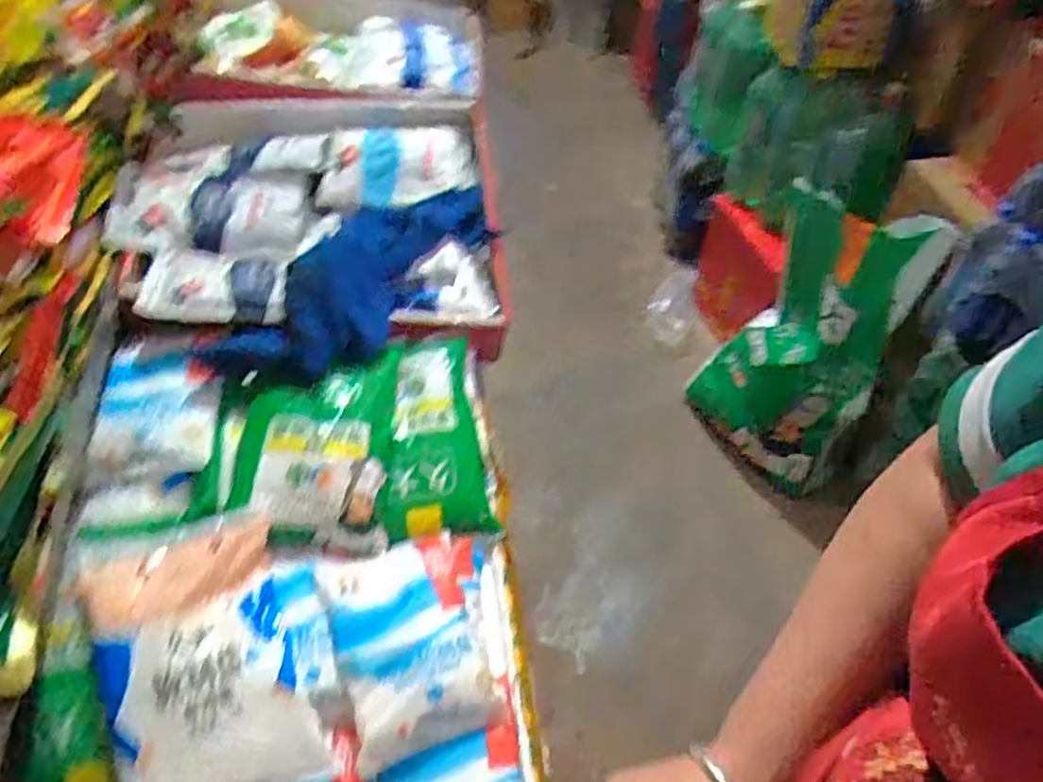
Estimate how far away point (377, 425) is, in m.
0.64
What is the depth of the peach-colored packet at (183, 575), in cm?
57.6
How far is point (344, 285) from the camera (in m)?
0.71
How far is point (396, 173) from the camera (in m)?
0.82
